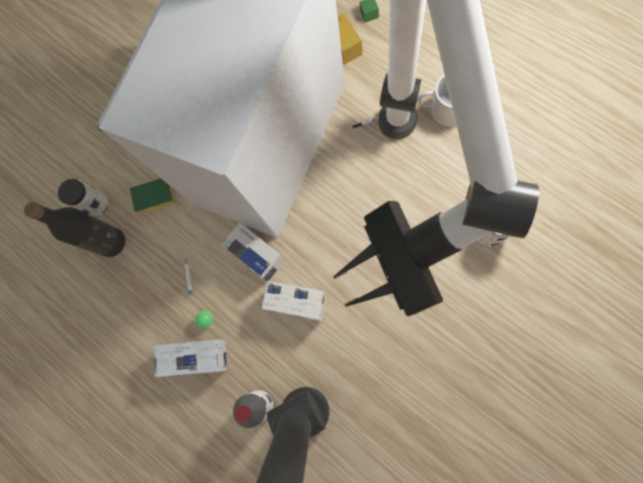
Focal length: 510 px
how far away is the bottle at (252,408) from the camera in this shot
No need to be exact. Roughly 1009 mm.
How far is the jar at (83,197) from the bottle at (252,408)? No need to be exact. Roughly 617 mm.
So how far is the cube at (369,9) from the box at (253,252)? No need to be exact. Roughly 670 mm.
Check whether the point at (293,299) lies at a greater depth than the cube at (369,9). Write 1 for yes and 0 for no. 0
How far is the point at (341,85) located from the point at (66,63)? No need to be exact. Roughly 752 mm.
If I'm looking through this camera, how far away is the jar at (83,197)? No need to be exact. Roughly 1174 mm.
What distance separates the point at (80,282) from the point at (293,299)? No need to be exact. Roughly 544 mm.
